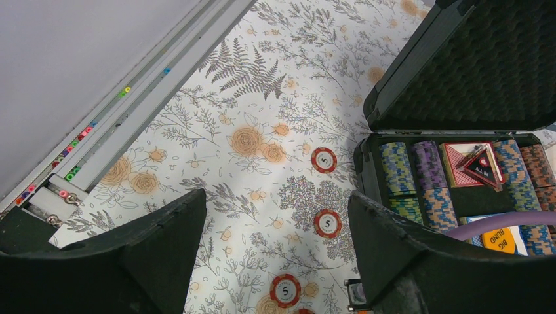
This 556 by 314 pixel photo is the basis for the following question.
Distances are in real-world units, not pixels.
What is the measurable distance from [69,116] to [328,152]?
361 millimetres

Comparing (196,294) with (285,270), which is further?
(285,270)

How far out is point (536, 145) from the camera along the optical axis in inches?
17.40

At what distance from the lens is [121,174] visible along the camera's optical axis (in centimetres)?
34.4

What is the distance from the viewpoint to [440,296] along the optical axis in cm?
6.3

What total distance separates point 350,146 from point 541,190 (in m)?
0.297

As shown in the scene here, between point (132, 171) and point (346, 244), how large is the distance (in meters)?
0.296

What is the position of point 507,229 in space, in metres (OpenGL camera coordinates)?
(0.307, -0.094, -0.376)

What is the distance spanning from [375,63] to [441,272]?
49.7 cm

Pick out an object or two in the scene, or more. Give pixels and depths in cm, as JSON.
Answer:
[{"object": "floral worktop", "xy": [262, 105], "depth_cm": 41.9}, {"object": "red card deck", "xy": [456, 160], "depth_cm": 40.2}, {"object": "black briefcase", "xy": [367, 170], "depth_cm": 38.6}]

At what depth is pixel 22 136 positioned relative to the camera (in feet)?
1.056

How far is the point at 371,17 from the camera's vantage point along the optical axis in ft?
1.740

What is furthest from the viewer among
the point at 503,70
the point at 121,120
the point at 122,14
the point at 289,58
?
the point at 289,58

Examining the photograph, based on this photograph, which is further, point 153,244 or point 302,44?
point 302,44

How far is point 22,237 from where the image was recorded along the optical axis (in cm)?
31.6

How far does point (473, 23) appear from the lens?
242mm

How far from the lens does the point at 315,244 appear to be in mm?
377

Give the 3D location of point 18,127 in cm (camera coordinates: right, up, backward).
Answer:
(-28.9, 3.6, -30.9)
